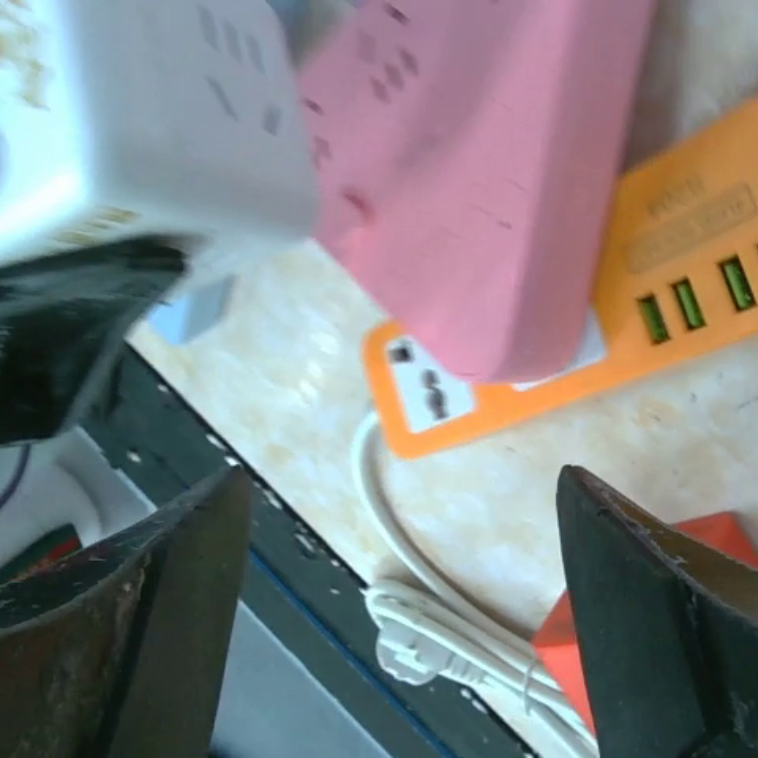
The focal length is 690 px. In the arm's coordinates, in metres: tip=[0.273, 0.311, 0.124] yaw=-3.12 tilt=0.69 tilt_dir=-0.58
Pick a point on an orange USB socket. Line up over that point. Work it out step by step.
Orange USB socket: at (746, 236)
Where the gripper would land: (512, 385)
Error right in the picture: about 0.048 m
Error up in the picture: about 0.046 m
Picture right, in the arm's axes = (cos(yaw), sin(yaw)) = (cos(-3.12), sin(-3.12)) = (-1.000, -0.022)
Picture up, in the arm's axes = (-sin(yaw), cos(yaw)) = (0.022, -1.000)
Move = error right * picture right + error up * picture up = 0.048 * (-1.000, -0.022) + 0.046 * (0.022, -1.000) = (-0.047, -0.047) m
Goal = tip + move = (0.273, 0.311) + (-0.047, -0.047) = (0.226, 0.264) m
Length of the move = sqrt((-0.047)^2 + (-0.047)^2) = 0.066 m
Lined up already (within 0.02 m)? 0.066 >= 0.02, so no
